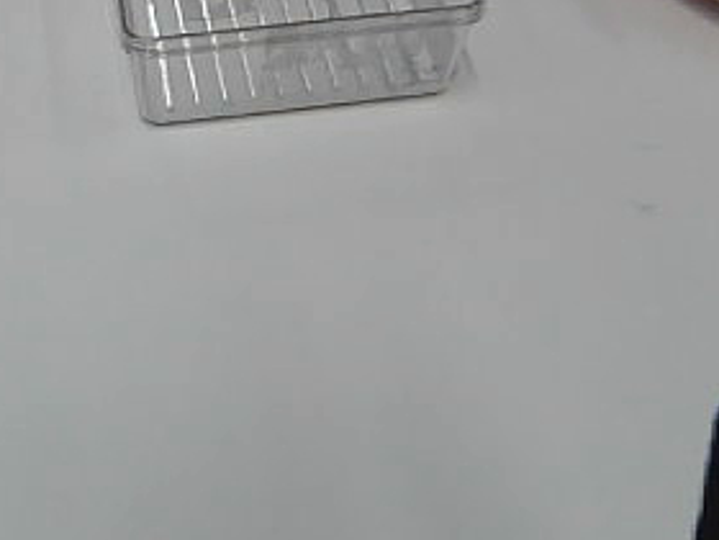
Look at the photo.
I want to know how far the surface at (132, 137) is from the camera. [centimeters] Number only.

46.8

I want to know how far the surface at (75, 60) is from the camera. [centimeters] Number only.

48.8

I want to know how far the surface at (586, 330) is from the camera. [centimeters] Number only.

43.8

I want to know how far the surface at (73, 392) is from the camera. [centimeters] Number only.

40.2

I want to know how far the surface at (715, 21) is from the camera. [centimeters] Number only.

53.6

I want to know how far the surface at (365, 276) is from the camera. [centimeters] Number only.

44.2

